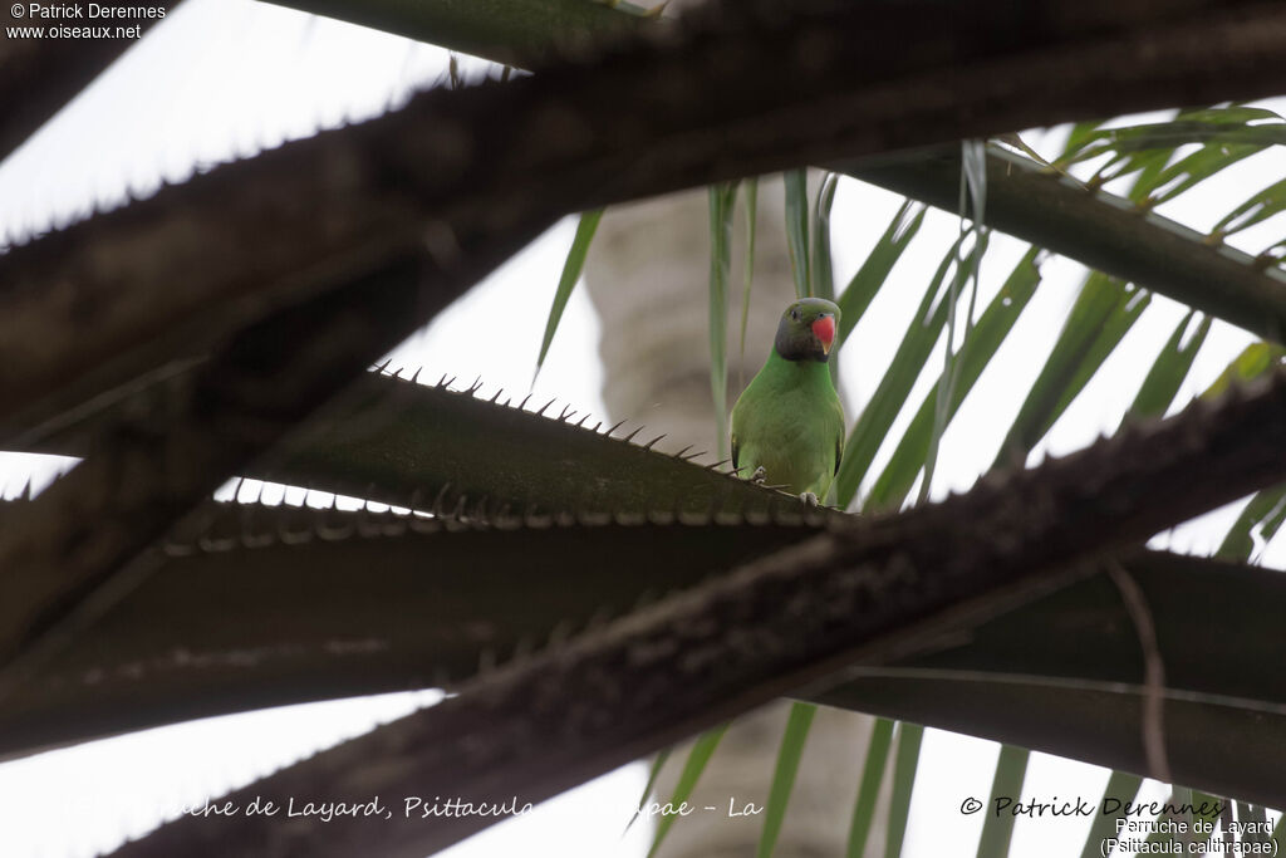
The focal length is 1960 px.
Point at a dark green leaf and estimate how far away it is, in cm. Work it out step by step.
Location: (718, 303)
Opposite edges: (721, 184), (721, 454)
Size in the image = 454 − 184 = 270 px
True size ≈ 19.0 cm
Depth = focal length × true size / size in the image = 1960 × 19.0 / 270 = 137.9 cm
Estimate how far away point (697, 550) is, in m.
0.931
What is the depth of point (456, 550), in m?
0.932
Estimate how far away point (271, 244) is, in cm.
74.1
